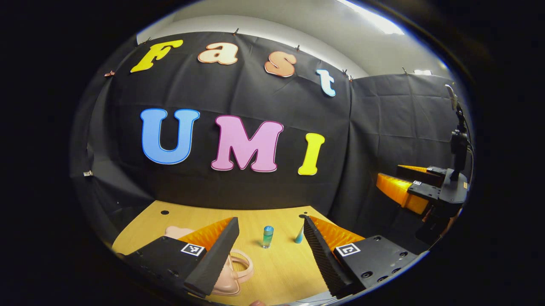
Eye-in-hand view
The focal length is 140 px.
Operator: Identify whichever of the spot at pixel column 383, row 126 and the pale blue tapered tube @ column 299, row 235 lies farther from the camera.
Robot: The spot at pixel column 383, row 126 lies farther out.
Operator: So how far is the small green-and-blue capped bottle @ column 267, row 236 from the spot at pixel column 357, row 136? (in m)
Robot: I get 1.004 m.
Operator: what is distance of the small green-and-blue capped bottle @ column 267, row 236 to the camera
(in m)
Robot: Roughly 0.440 m from the viewpoint.
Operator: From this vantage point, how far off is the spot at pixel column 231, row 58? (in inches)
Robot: It's roughly 23.0 in from the lens.
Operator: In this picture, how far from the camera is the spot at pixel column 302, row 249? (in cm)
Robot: Around 45.3 cm.
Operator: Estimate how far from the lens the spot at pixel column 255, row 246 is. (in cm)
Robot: It's roughly 46.4 cm from the lens.
